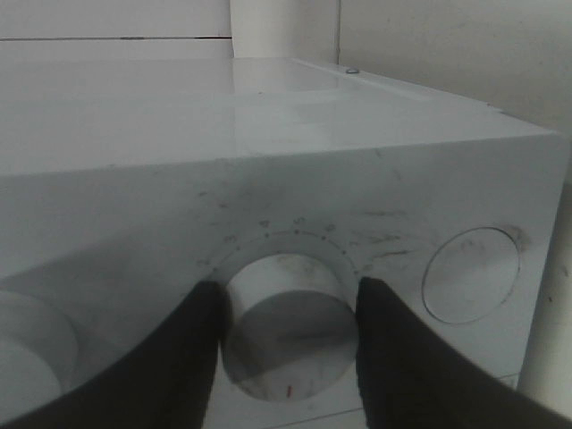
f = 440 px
Operator: Is the round button located at [471, 274] on the left or right of the gripper as seen in the photo?
Robot: Right.
Operator: Along the approach axis only, how far from the fingertips to the printed scale located at [295, 224]?
Robot: 1.1 cm.
Operator: how far till the fingertips are even with the round button located at [471, 274]
Robot: 2.4 cm.
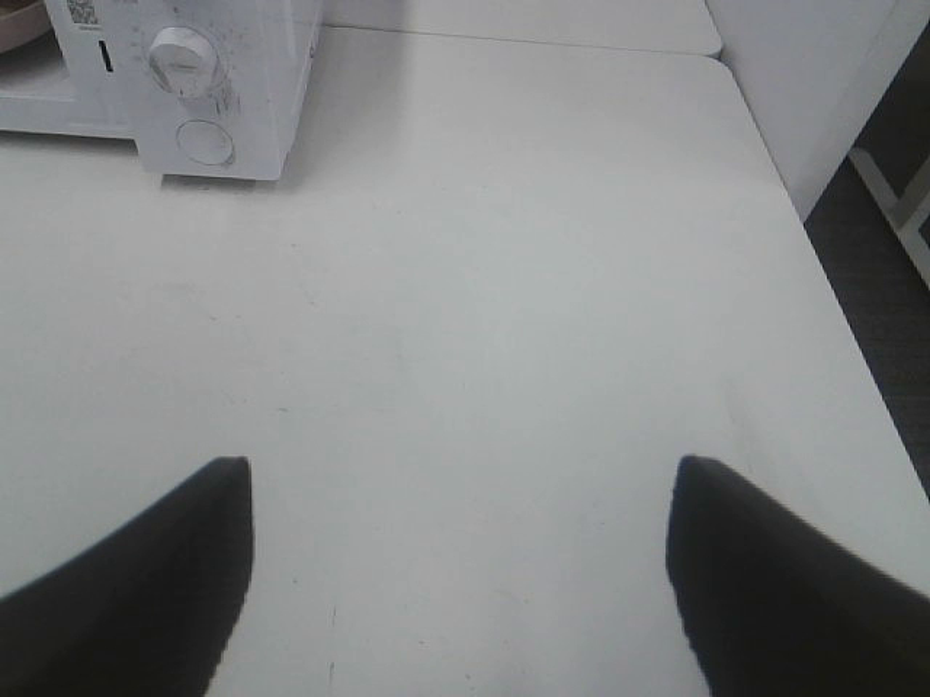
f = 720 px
Operator: Is the microwave located at [218, 71] on the left or right of the gripper as seen in the photo?
Robot: Left.
Operator: Along the approach axis only, how far from the fingertips to the microwave located at [218, 71]?
Robot: 36.8 cm.
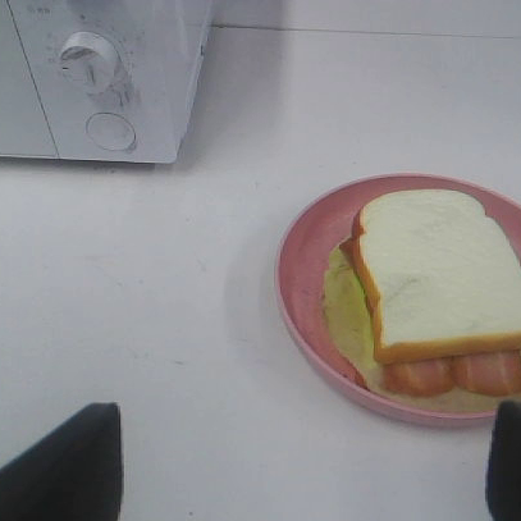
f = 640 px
Operator: Is the sandwich located at [443, 286] on the left or right of the gripper as seen in the photo?
Robot: Right.
Operator: Along the approach axis only, how far from the fingertips to the sandwich located at [443, 286]?
Robot: 26.5 cm.
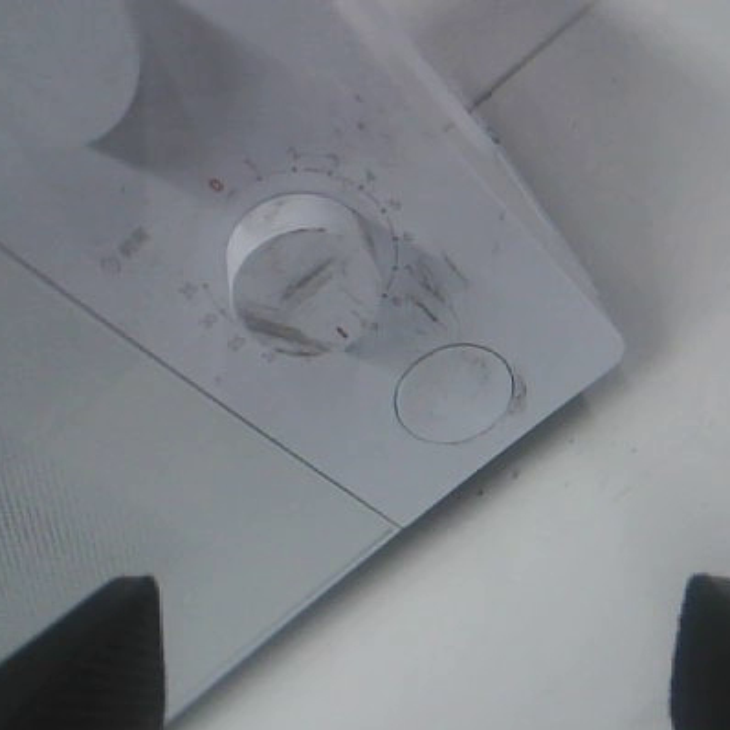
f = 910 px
Operator: Is the round button located at [455, 393] on the left or right of the gripper as seen in the photo?
Robot: Right.
Operator: Along the approach axis only, how far from the fingertips to the round button located at [455, 393]?
Robot: 14.6 cm.
